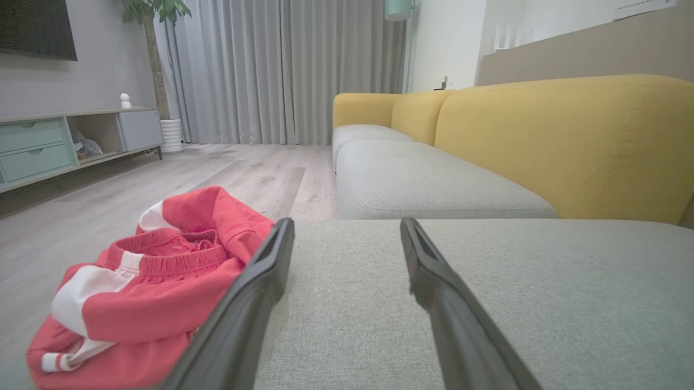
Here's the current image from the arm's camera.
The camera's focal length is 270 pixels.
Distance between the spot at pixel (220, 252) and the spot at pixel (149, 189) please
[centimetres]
It's about 197.1 cm.
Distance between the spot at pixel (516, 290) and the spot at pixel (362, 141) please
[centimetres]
It's about 144.3 cm.
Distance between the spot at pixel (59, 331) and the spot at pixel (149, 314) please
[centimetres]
It's about 7.8 cm.
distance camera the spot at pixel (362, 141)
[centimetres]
It's about 164.5 cm away.
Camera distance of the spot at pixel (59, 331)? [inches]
The camera is 7.3 in from the spot at pixel (59, 331).
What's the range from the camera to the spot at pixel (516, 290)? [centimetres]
Roughly 29.6 cm.
